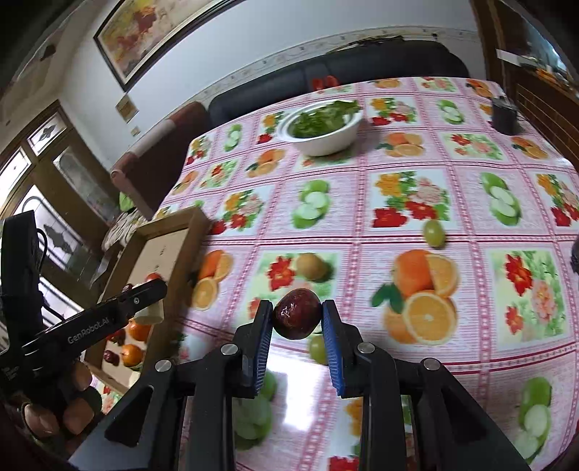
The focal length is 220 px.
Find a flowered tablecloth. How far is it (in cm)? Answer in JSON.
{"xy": [398, 217], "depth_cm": 21.8}
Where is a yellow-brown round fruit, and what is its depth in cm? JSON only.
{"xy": [311, 266], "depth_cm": 20.1}
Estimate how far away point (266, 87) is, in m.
1.19
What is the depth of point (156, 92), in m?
1.40
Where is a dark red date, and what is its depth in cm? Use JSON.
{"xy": [298, 318], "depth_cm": 10.9}
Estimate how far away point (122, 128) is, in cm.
174.7
